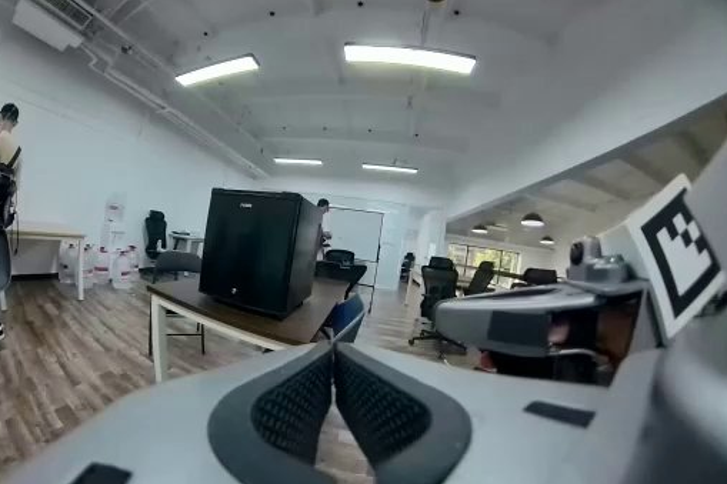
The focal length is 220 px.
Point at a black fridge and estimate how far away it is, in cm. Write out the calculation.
Pixel: (262, 236)
Edge pixels: (252, 309), (267, 192)
Apparent size = √((267 - 252)² + (309 - 192)²) = 118 px
Actual size ≈ 47.3 cm
Distance = focal length · actual size / apparent size = 220 · 47.3 / 118 = 88.2 cm
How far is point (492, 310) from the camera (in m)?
0.091
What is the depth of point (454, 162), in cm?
530.5
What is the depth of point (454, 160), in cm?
519.5
